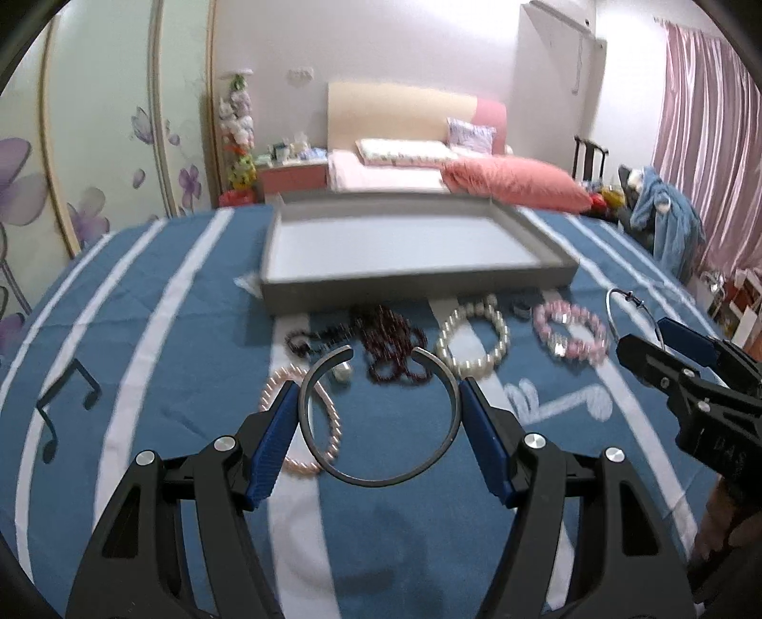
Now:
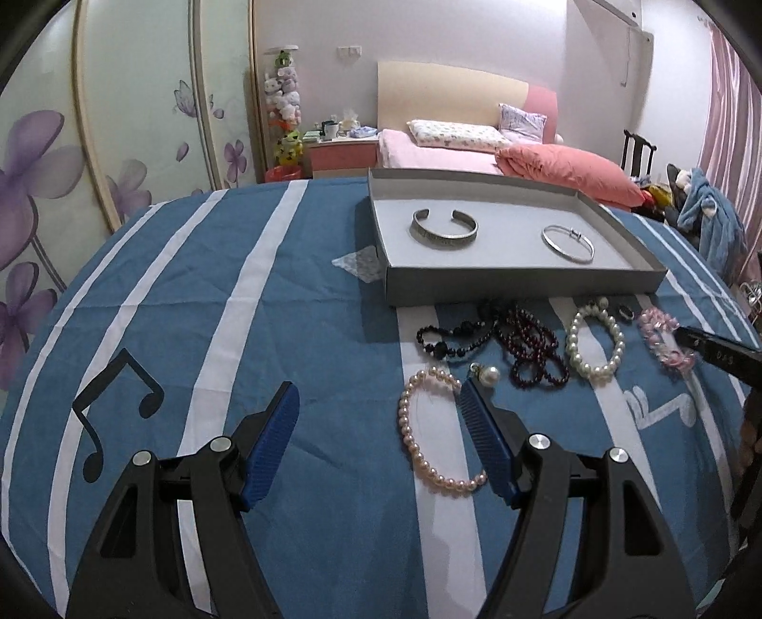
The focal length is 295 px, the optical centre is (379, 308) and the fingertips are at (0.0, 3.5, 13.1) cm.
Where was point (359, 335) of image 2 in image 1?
[241, 340]
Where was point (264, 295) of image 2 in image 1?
[178, 311]
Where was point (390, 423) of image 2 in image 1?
[252, 409]
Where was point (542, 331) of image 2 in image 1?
[409, 330]
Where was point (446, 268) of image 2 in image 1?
[318, 280]
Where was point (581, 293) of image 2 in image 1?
[472, 292]
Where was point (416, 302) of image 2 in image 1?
[293, 311]
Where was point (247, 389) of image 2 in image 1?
[155, 383]
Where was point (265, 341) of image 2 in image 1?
[172, 347]
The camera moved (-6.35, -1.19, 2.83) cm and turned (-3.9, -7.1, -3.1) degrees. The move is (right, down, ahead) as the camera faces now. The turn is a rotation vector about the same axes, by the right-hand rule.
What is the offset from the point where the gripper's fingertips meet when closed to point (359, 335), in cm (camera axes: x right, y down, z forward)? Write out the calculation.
Match in image 1: (241, 340)
Lens distortion: too large to triangulate
Estimated depth ≈ 17.8 cm
Right of the camera = (x - centre x) * depth / focal length = (359 - 379) * 17.8 / 295 = -1.2 cm
Down from the camera = (y - centre y) * depth / focal length = (335 - 308) * 17.8 / 295 = 1.6 cm
From the fingertips = (right, down, depth) - fingertips = (-1.2, 1.6, 17.8) - (0.0, 3.5, 13.1) = (-1.2, -1.9, 4.7) cm
Between the fingers? no
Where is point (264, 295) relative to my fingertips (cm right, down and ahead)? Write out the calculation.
Match in image 1: (178, 311)
Lens distortion: too large to triangulate
Estimated depth ≈ 20.3 cm
Right of the camera ≈ -8.4 cm
Down from the camera ≈ -1.0 cm
From the fingertips = (right, down, depth) - fingertips = (-8.4, -1.0, 20.3) - (0.0, 3.5, 13.1) = (-8.4, -4.5, 7.2) cm
Between the fingers? no
